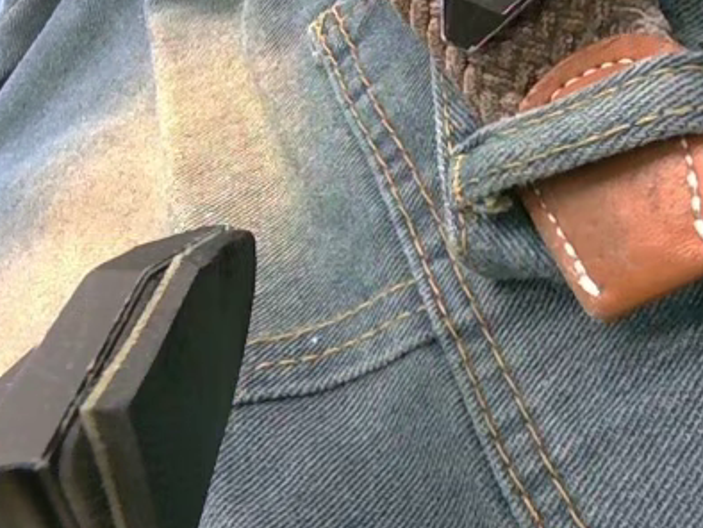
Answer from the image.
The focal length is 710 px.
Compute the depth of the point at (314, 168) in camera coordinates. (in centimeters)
14.9 centimeters
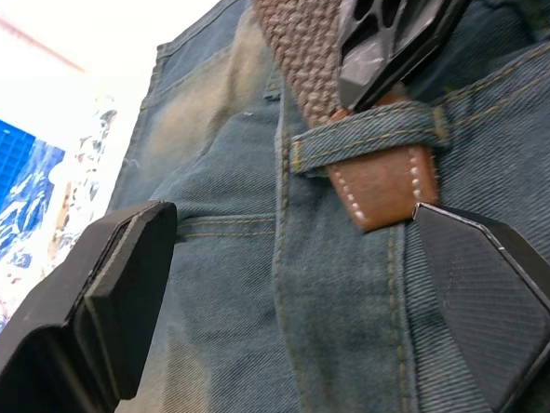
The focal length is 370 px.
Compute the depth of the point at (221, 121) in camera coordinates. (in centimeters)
23.4 centimeters
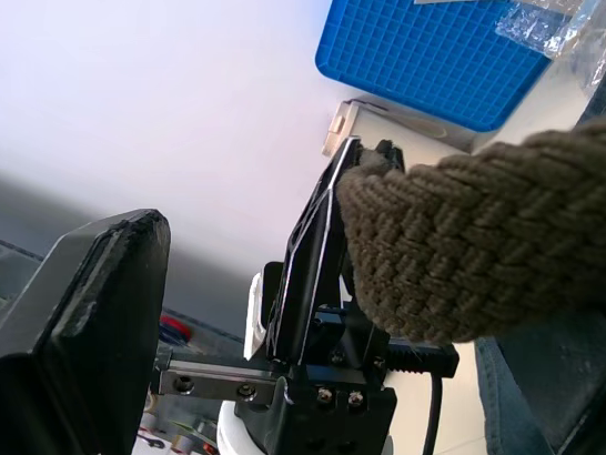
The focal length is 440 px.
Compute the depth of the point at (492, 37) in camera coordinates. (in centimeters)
47.2 centimeters
